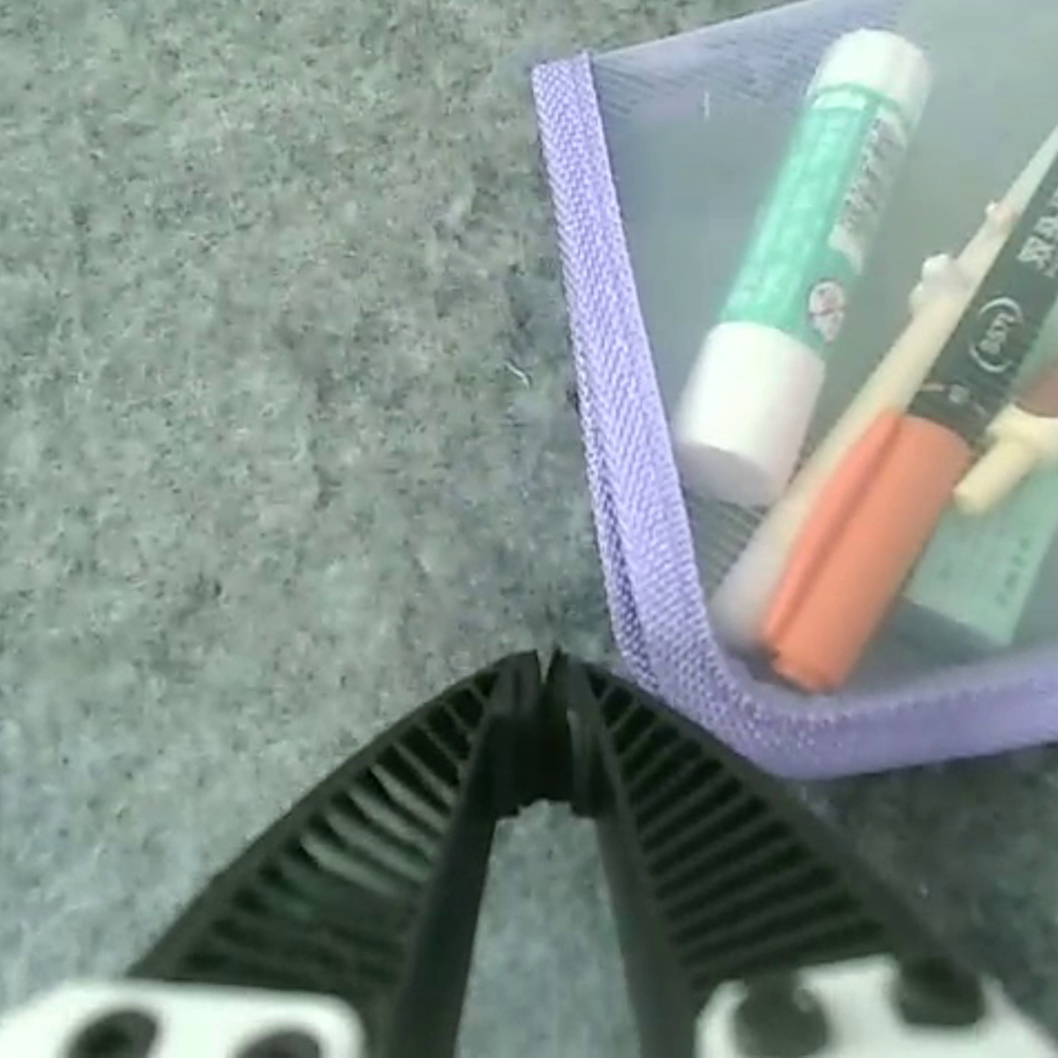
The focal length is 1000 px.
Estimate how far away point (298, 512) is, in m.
0.156
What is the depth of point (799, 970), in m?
0.078
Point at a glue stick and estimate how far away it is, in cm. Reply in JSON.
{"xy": [759, 374], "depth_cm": 14.8}
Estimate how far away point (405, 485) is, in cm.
15.6
